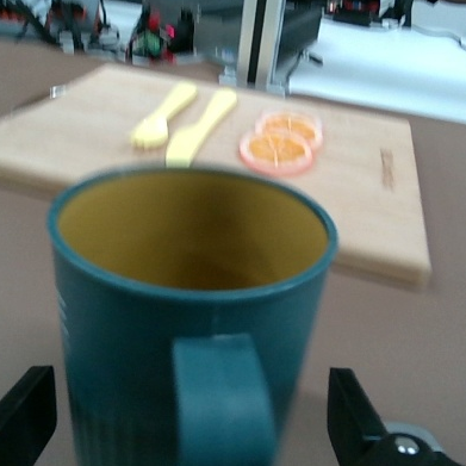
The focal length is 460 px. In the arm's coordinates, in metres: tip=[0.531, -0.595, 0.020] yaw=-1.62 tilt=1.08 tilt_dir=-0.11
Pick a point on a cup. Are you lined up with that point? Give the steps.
Cup: pixel (191, 271)
Where the gripper would land, going straight down: (187, 433)
Gap right in the picture ≈ -0.003 m
Gap up in the picture ≈ 0.029 m
Picture right, in the arm's axes = (cos(yaw), sin(yaw)) = (cos(-1.62), sin(-1.62)) = (-0.049, -0.999)
Picture up, in the arm's axes = (-sin(yaw), cos(yaw)) = (0.999, -0.049)
Move = gap right × picture right + gap up × picture up = -0.003 × (-0.049, -0.999) + 0.029 × (0.999, -0.049) = (0.029, 0.002) m
Goal = tip + move = (0.531, -0.595) + (0.029, 0.002) = (0.560, -0.593) m
Distance to move = √(0.029² + 0.002²) = 0.029 m
Lined up (within 0.02 m)? 0.029 ≥ 0.02, so no
